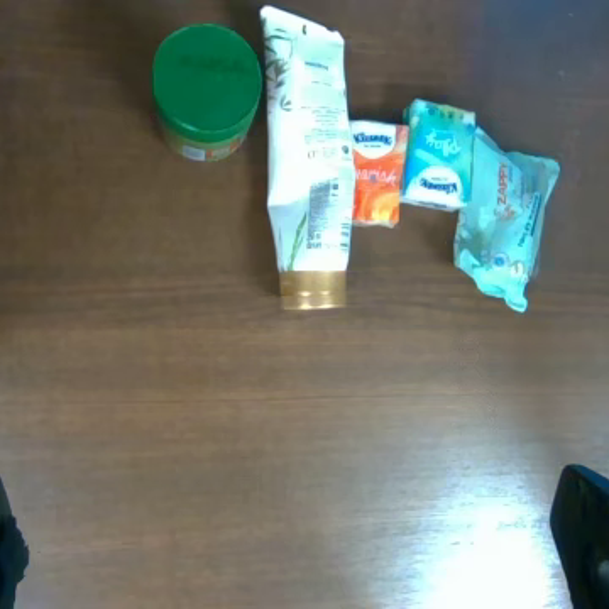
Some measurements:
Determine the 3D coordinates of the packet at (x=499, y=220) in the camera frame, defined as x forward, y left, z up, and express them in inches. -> (16.2, -6.3, 2.5)
